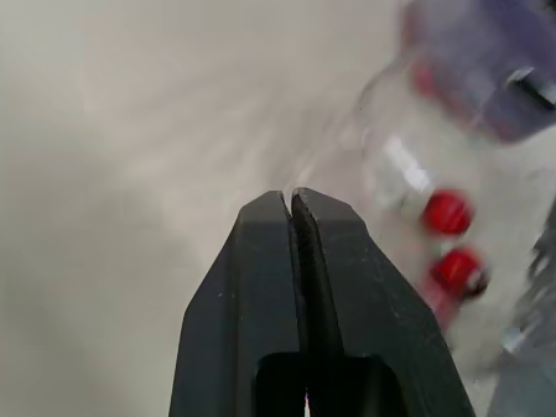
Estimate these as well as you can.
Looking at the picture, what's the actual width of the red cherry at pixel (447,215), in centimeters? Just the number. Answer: 3.1
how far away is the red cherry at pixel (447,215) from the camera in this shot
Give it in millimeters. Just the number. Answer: 309
